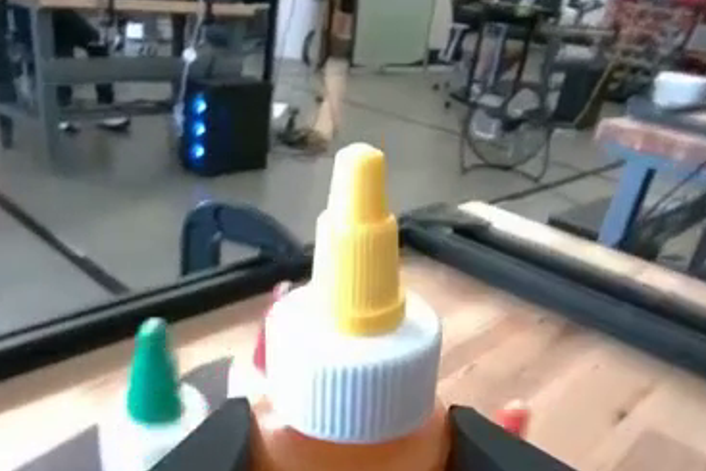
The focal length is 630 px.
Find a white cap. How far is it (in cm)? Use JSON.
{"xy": [353, 383], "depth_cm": 8.6}
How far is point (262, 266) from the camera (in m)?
0.444
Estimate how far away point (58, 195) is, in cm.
291.1
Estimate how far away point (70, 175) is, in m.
3.165
